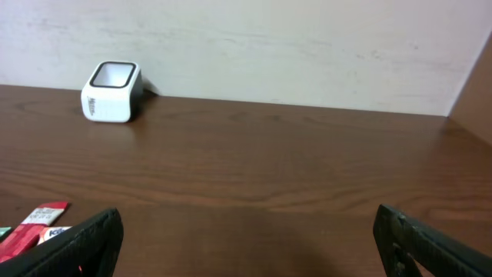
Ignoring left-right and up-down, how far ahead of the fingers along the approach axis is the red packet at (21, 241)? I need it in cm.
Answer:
10.8 centimeters
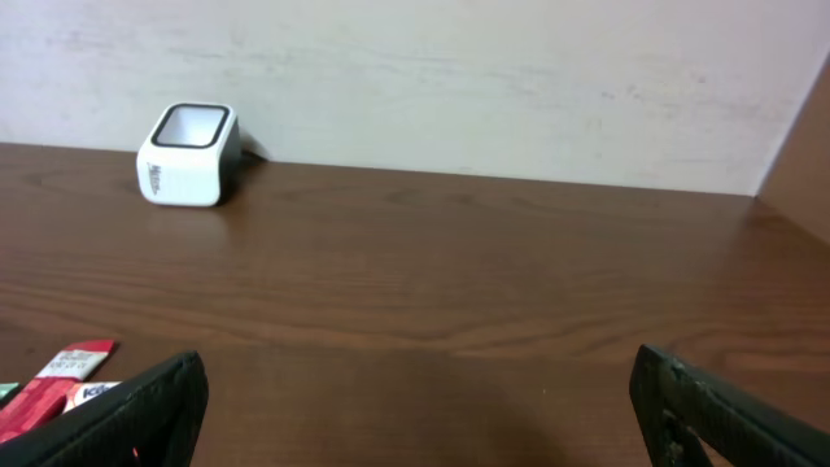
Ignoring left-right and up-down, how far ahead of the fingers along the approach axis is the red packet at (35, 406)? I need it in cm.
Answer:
10.8 centimeters
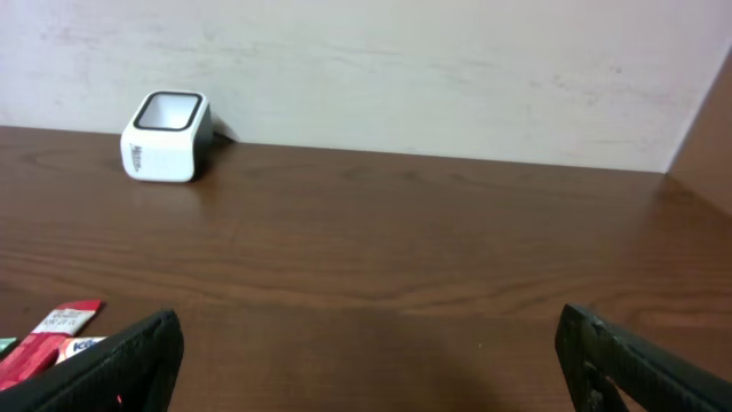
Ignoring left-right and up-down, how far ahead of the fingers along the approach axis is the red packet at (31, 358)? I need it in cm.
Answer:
10.8 centimeters
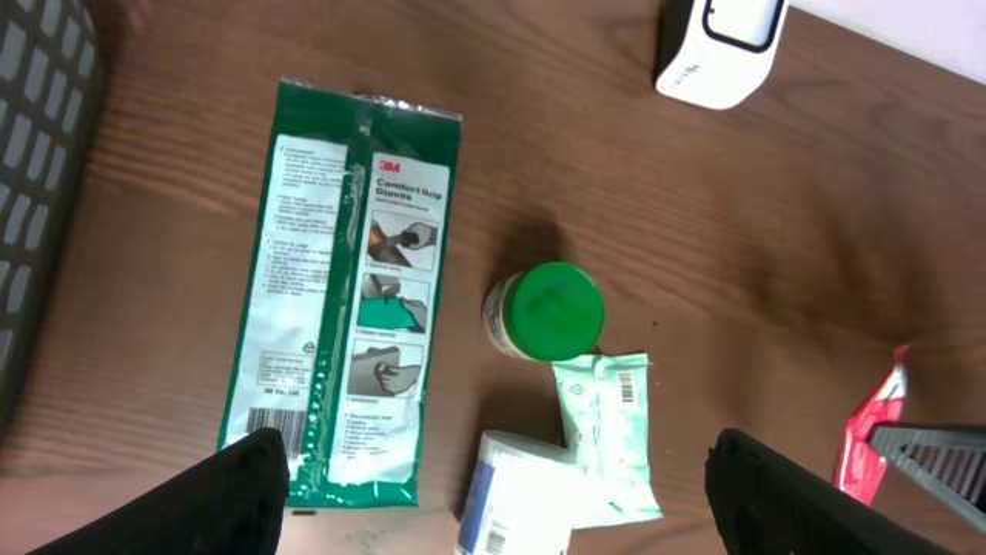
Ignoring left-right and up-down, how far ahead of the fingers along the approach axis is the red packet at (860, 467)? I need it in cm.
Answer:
16.5 centimeters
